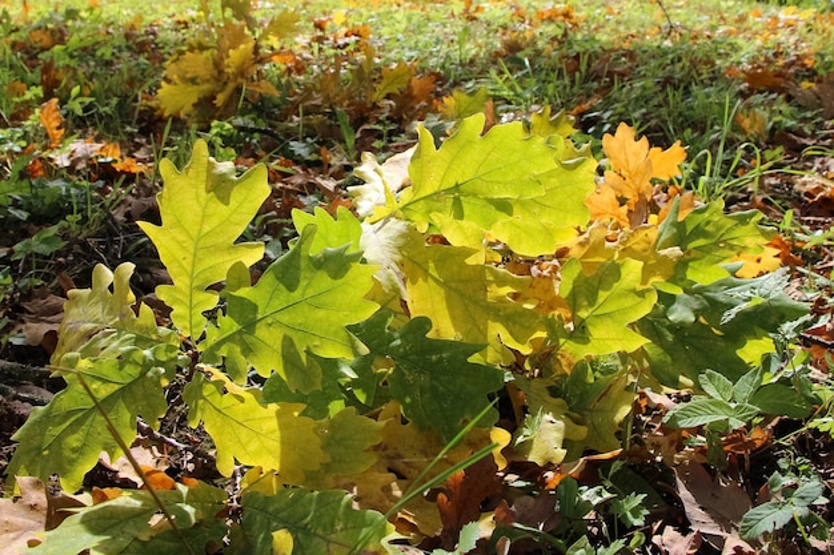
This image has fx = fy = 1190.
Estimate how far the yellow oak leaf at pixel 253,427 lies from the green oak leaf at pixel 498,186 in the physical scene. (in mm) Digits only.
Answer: 196
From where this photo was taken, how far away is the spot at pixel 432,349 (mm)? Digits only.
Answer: 654
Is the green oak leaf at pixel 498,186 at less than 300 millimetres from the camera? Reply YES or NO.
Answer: NO
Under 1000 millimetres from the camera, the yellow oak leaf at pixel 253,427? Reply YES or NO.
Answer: YES
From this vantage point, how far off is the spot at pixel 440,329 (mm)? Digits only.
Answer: 695
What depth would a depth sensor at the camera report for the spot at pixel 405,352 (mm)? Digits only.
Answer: 656
